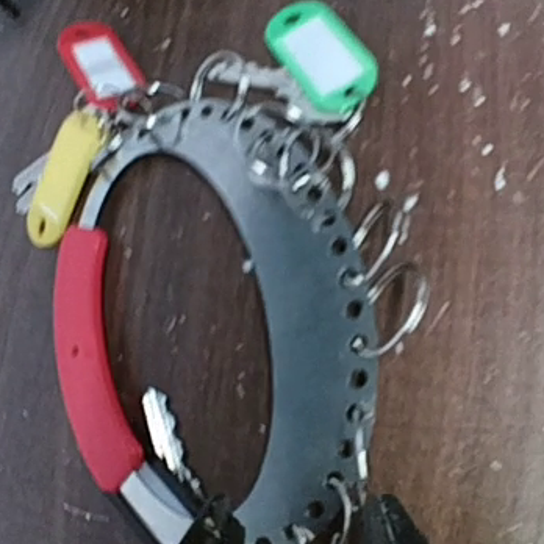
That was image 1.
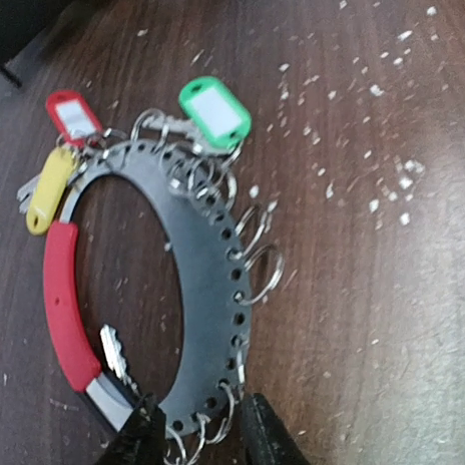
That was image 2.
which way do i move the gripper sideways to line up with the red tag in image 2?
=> left
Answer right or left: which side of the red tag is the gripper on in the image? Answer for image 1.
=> right
